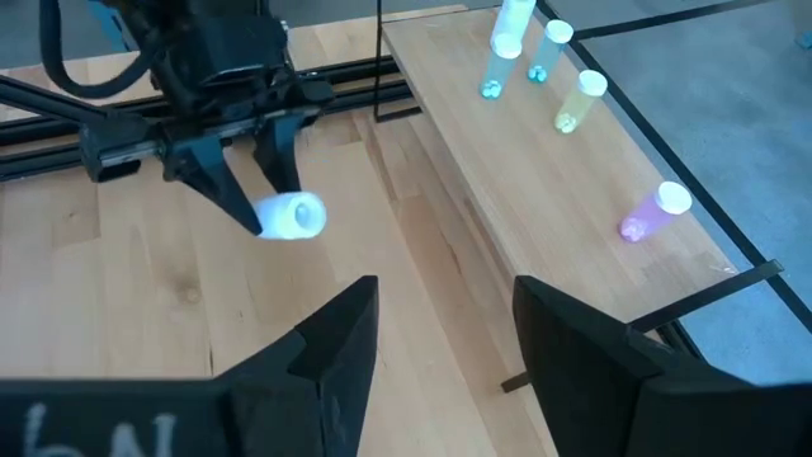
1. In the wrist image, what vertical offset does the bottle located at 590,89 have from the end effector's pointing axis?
up: 0.042 m
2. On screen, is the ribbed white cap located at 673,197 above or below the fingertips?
above
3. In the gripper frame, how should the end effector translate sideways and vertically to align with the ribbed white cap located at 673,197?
right: 0.197 m, down: 0.034 m
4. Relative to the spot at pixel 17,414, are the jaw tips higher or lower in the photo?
higher
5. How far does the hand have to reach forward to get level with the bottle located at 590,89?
0.290 m
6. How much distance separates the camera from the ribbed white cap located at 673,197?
0.311 m
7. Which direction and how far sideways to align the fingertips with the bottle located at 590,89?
right: 0.158 m
